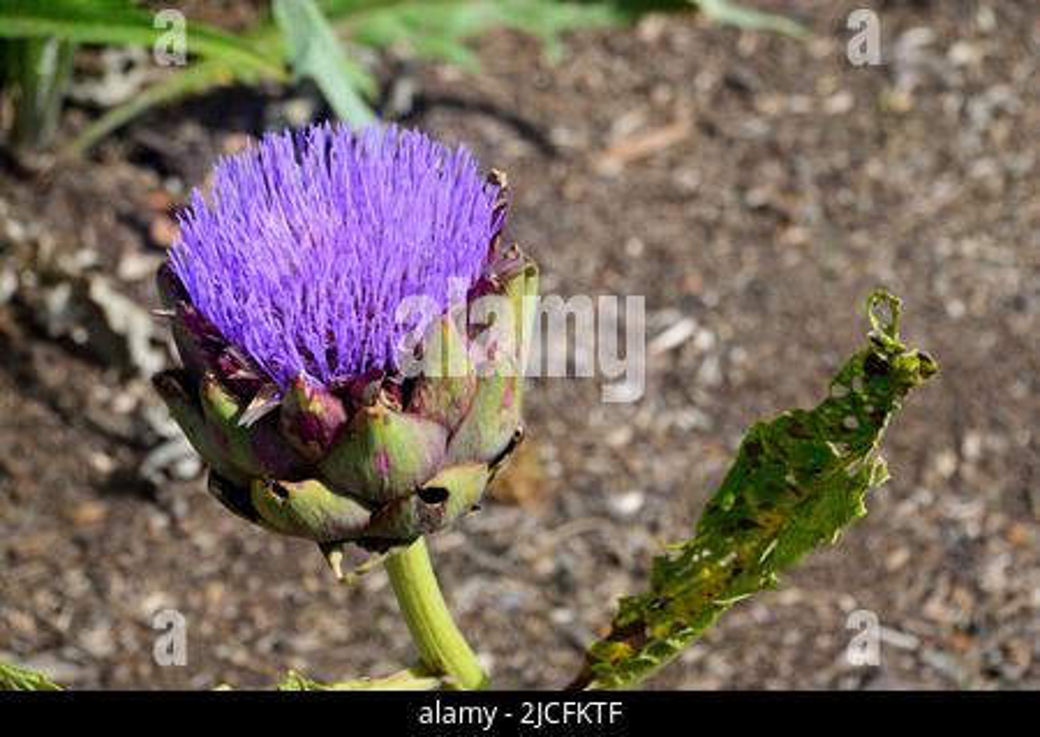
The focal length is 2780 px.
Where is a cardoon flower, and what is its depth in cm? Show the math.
Location: (350, 333)
Edge pixels: (340, 130), (354, 541)
Apparent size = sqrt((354 - 340)^2 + (541 - 130)^2) = 411 px
Physical size: about 10.2 cm
Distance from the camera = focal length * physical size / apparent size = 2780 * 10.2 / 411 = 69.0 cm
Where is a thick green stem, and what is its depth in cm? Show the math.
Location: (431, 618)
Edge pixels: (398, 553), (468, 689)
Apparent size = sqrt((468 - 398)^2 + (689 - 553)^2) = 153 px
Physical size: about 4.1 cm
Distance from the camera = focal length * physical size / apparent size = 2780 * 4.1 / 153 = 74.5 cm
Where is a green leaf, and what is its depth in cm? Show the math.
Location: (768, 504)
Edge pixels: (606, 685), (911, 352)
Apparent size = sqrt((911 - 606)^2 + (685 - 352)^2) = 452 px
Physical size: about 12.1 cm
Distance from the camera = focal length * physical size / apparent size = 2780 * 12.1 / 452 = 74.4 cm
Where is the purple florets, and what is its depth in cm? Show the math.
Location: (333, 246)
Edge pixels: (188, 292), (495, 195)
Apparent size = sqrt((495 - 188)^2 + (292 - 195)^2) = 322 px
Physical size: about 8.0 cm
Distance from the camera = focal length * physical size / apparent size = 2780 * 8.0 / 322 = 69.1 cm
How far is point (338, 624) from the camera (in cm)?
92.5
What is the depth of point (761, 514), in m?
0.747
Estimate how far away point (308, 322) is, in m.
0.683
